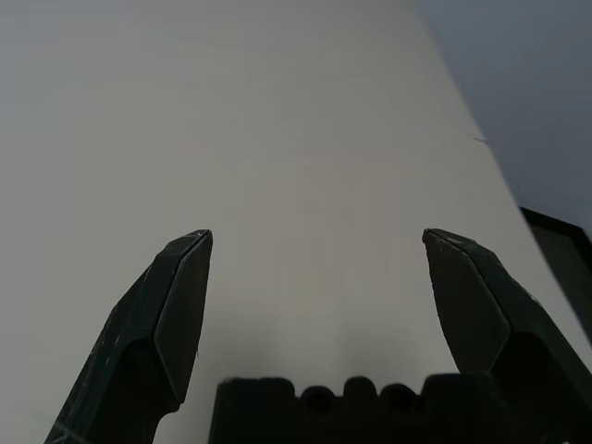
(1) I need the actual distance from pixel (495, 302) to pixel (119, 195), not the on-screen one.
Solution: approx 0.222 metres
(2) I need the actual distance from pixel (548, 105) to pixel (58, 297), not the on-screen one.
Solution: approx 1.324 metres
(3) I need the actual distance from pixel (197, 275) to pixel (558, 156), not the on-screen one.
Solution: approx 1.525 metres
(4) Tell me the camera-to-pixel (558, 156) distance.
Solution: 1.261 metres from the camera.
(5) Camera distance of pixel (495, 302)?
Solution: About 0.081 metres from the camera.
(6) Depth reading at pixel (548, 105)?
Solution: That's 1.081 metres.
